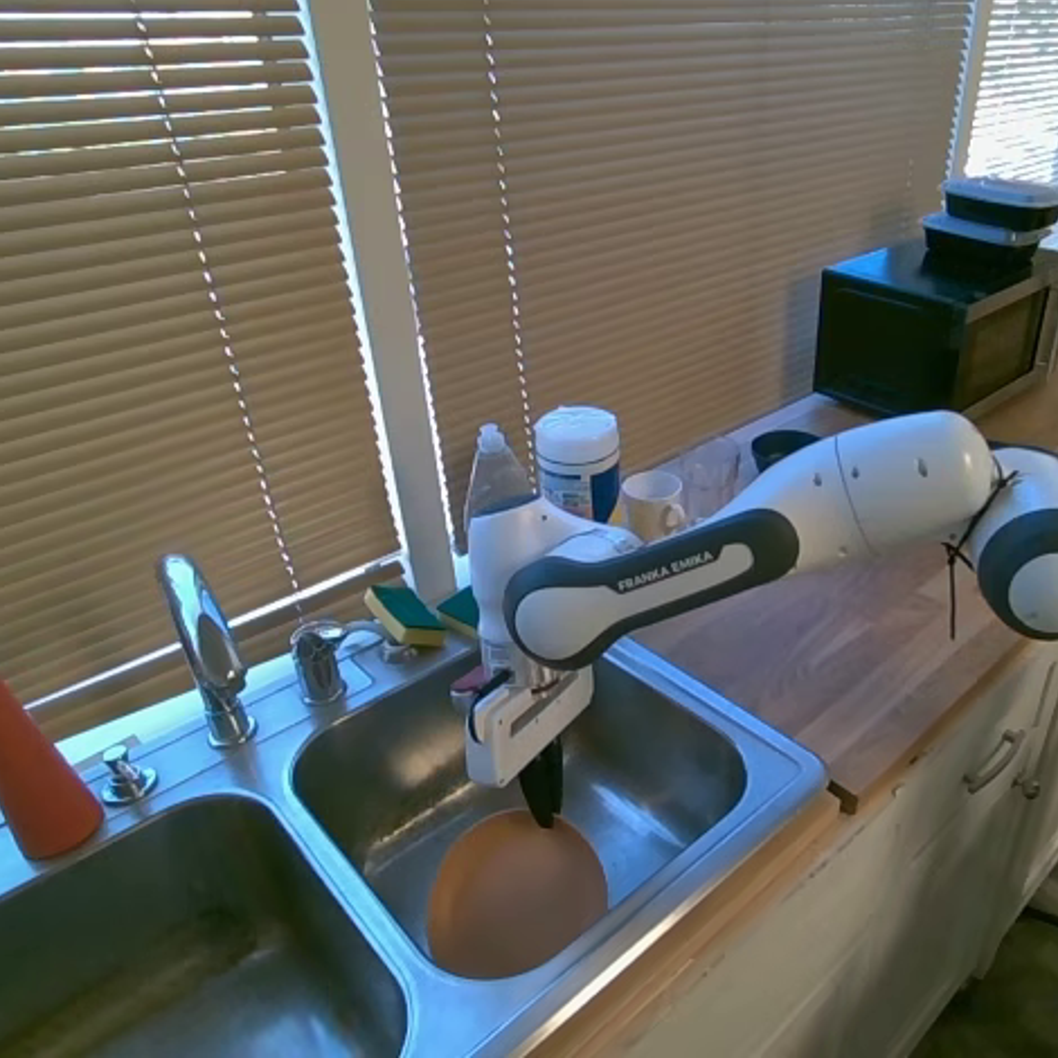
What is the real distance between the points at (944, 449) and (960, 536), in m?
0.089
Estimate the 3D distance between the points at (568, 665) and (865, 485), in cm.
29.1
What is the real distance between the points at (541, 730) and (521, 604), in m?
0.209
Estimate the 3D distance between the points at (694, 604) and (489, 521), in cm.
22.6
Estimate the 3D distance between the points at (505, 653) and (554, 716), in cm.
10.8
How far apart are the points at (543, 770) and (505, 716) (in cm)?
11.2
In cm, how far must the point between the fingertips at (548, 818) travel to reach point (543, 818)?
1.2
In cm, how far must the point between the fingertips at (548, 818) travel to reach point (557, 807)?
1.7
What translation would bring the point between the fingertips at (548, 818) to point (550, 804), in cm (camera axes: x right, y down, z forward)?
0.4, -2.0, -1.8
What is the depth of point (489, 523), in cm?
85.1
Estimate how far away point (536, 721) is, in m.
0.908
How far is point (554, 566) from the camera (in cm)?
76.3
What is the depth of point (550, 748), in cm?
94.7
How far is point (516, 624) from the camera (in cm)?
77.0
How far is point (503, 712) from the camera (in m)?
0.852
